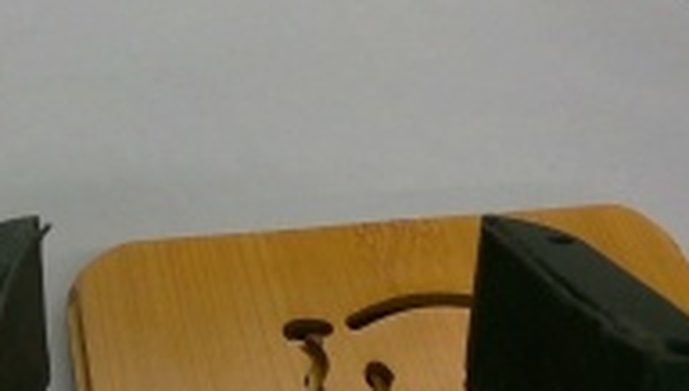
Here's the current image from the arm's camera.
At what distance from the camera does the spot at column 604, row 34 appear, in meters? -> about 0.271 m
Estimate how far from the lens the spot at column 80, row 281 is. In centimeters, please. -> about 14.7 cm
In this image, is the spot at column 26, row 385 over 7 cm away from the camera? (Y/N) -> Y
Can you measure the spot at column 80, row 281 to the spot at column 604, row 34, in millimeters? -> about 195 mm
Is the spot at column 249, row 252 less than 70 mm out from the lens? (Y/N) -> N
